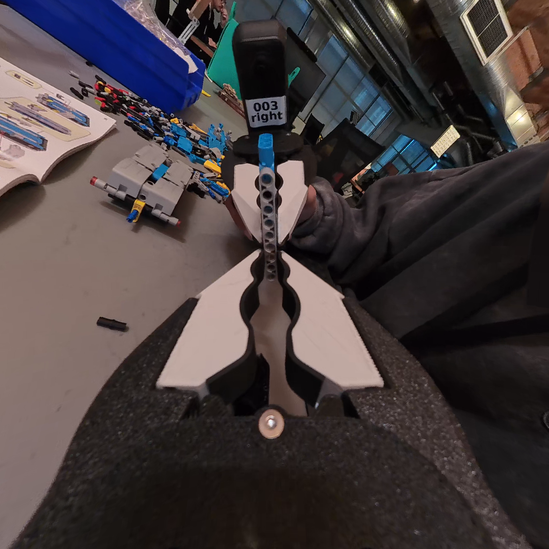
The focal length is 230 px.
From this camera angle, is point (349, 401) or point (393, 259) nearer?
point (349, 401)

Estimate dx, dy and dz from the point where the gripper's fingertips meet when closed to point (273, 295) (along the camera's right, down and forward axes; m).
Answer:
(-0.001, 0.041, 0.137)

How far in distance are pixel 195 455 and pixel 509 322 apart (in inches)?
12.04

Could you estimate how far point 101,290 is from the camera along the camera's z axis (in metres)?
0.166

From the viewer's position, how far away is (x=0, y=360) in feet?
0.372

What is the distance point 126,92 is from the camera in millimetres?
413

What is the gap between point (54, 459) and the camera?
104mm

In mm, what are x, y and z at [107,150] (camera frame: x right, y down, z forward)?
(-200, -148, 275)

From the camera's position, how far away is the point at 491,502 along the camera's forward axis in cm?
4.4

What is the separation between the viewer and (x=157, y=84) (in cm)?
43.0

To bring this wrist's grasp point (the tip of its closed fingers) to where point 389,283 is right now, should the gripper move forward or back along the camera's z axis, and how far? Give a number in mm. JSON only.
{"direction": "forward", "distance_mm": 207}

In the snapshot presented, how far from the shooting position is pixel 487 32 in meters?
2.656

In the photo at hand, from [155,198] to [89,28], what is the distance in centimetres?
41.7

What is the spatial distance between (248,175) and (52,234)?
15.7 cm

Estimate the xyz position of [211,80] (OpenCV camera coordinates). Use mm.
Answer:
(-324, -1001, 1189)

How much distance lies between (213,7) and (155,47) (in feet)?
9.732

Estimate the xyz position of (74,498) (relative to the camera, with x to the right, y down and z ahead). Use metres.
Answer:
(-0.038, 0.043, 0.044)

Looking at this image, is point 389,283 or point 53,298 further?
point 389,283

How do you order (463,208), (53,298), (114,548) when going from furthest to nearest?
(463,208) > (53,298) > (114,548)

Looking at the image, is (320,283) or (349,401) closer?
(349,401)

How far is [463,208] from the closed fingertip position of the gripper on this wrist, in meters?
0.300

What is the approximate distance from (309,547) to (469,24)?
4.419 metres

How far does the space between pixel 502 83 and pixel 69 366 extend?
16.495ft

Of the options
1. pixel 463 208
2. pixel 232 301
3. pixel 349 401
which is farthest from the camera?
pixel 463 208

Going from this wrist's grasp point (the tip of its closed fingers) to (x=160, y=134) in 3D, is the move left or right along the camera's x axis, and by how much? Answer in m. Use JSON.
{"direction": "left", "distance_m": 0.191}

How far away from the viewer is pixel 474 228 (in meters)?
0.285

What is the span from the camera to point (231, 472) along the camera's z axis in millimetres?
44
